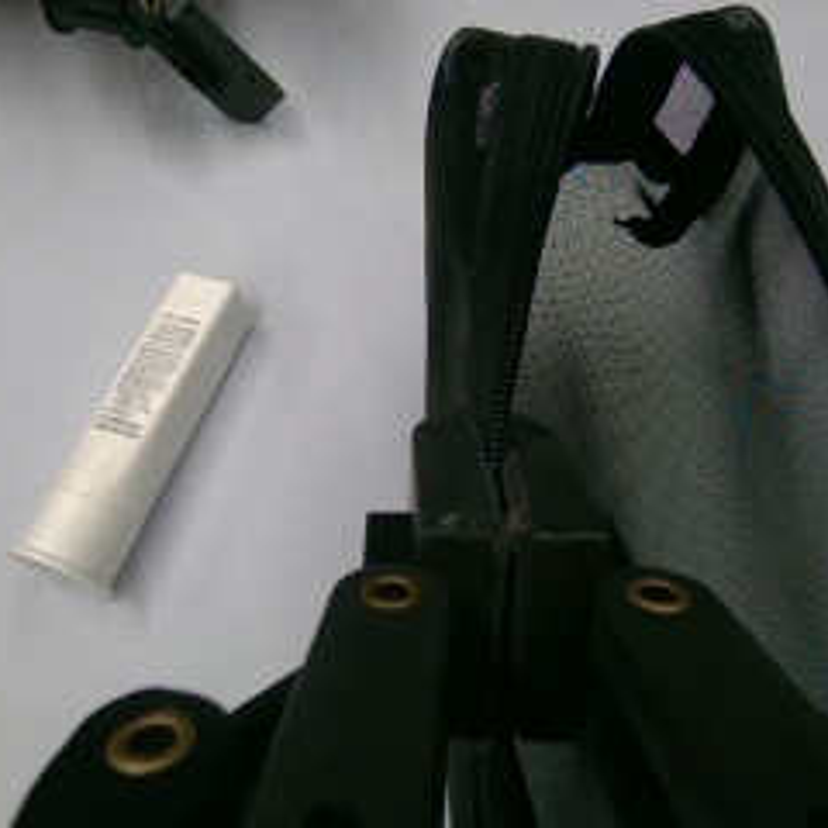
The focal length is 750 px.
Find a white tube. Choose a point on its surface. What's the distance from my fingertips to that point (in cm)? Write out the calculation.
Where the fingertips would meet: at (464, 471), depth ≈ 11.2 cm
White tube: at (81, 539), depth ≈ 17.4 cm
Ahead = object depth − fingertip depth = 17.4 − 11.2 = 6.2 cm
Right of the fingertips ≈ -8.4 cm
Down from the fingertips ≈ 2.1 cm
Straight-line distance = √(ahead² + right² + down²) = √(6.2² + (-8.4)² + 2.1²) = 10.6 cm
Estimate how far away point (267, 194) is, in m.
0.248
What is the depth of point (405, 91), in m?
0.263
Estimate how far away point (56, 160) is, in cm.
26.6
